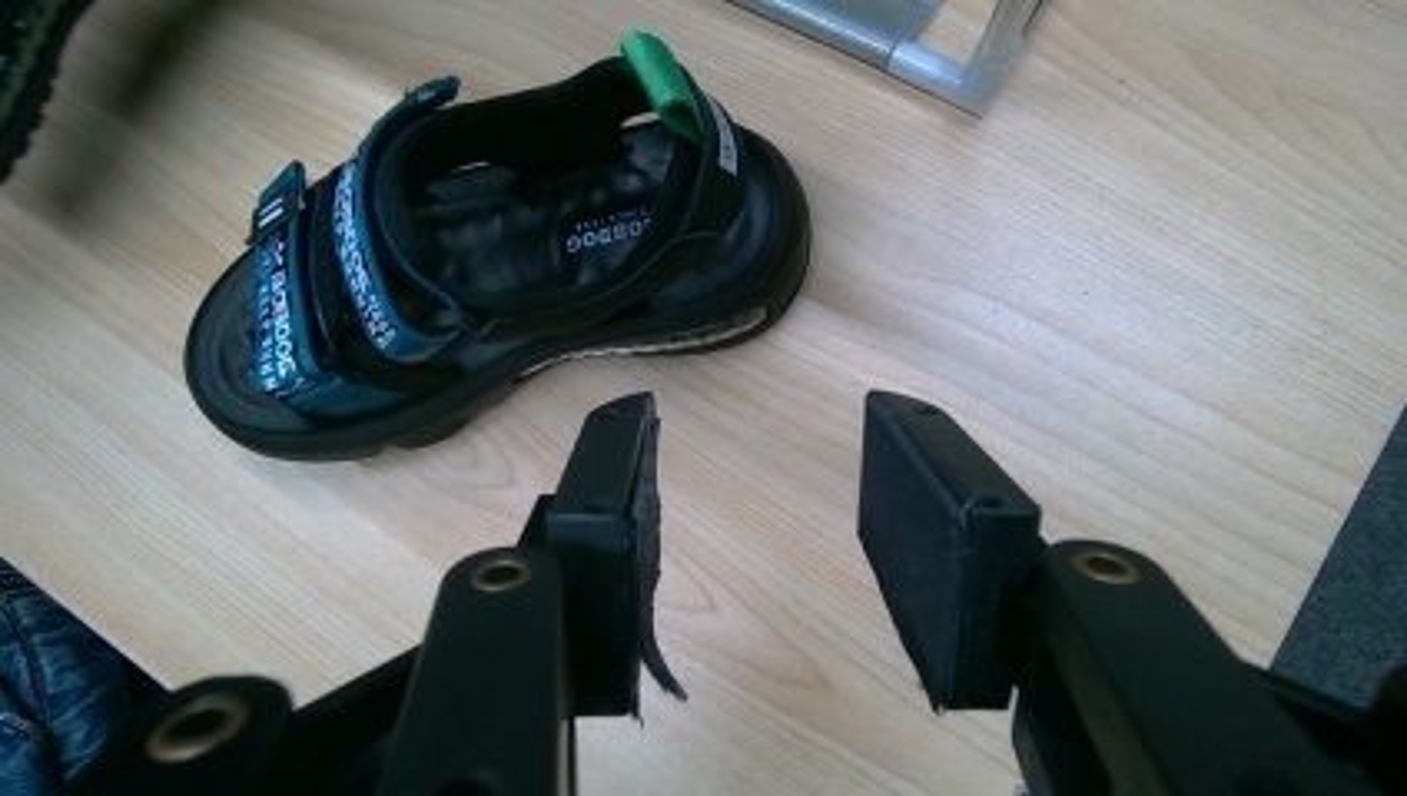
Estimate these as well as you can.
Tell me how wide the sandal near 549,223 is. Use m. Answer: 0.084 m wide.
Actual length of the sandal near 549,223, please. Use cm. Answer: Roughly 18.3 cm at its longest.
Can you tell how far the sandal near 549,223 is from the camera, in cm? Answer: It's 21.7 cm away.
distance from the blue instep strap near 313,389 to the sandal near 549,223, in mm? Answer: Around 81 mm, point to point.
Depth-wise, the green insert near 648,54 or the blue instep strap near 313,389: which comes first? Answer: The green insert is nearer.
